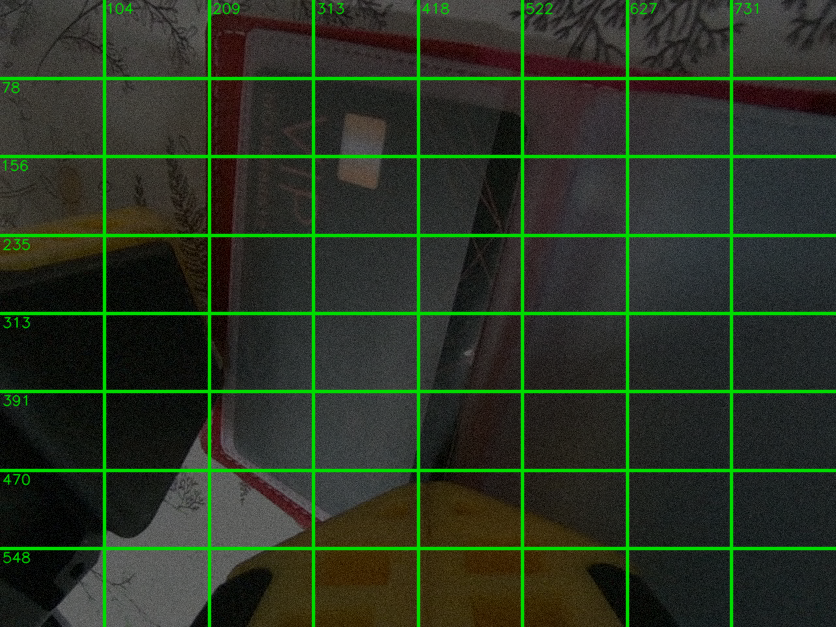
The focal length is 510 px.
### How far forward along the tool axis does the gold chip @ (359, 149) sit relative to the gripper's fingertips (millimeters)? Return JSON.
{"answer_mm": 20}

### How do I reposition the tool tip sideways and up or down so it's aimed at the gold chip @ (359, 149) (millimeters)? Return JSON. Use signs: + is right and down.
{"right_mm": -11, "down_mm": -60}

